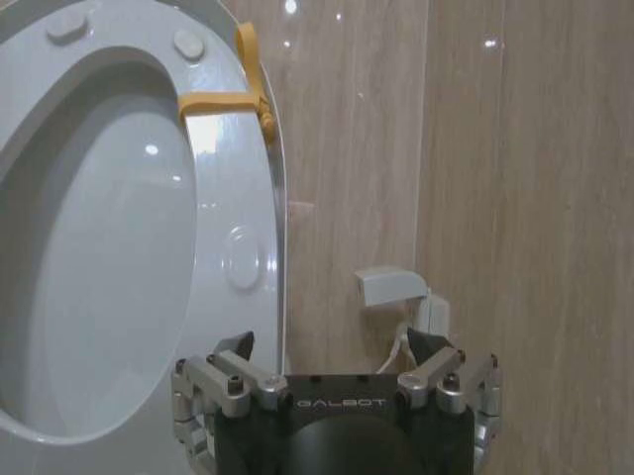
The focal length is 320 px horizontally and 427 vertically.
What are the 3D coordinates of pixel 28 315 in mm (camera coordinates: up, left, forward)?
(-54, 290, 317)

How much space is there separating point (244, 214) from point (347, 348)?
405 mm

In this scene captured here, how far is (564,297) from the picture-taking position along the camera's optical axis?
1.178 ft

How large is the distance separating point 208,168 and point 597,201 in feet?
1.289

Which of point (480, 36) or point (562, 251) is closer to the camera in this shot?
point (562, 251)

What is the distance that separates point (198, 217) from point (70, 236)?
0.168 m

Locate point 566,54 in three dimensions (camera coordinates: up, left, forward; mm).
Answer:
(164, -288, 368)

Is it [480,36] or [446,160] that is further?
[446,160]

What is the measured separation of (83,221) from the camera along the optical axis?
0.345m

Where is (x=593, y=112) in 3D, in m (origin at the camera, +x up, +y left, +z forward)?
(0.103, -0.289, 0.332)

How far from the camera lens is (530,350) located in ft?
1.331

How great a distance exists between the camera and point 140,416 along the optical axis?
248 mm

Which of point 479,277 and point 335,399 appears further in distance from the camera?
point 479,277

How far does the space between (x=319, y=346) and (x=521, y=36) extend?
19.65 inches

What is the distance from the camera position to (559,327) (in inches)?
14.36

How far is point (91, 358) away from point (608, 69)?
1.868 ft

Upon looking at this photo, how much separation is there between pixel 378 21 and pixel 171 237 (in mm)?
568

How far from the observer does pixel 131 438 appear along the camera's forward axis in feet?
0.802

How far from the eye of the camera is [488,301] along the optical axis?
1.598 ft

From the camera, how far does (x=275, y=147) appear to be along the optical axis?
33.2cm

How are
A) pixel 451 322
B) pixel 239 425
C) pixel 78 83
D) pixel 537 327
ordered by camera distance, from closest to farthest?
pixel 239 425
pixel 78 83
pixel 537 327
pixel 451 322

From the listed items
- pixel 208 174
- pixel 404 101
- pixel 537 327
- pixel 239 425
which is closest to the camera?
pixel 239 425

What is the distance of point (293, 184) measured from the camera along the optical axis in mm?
645
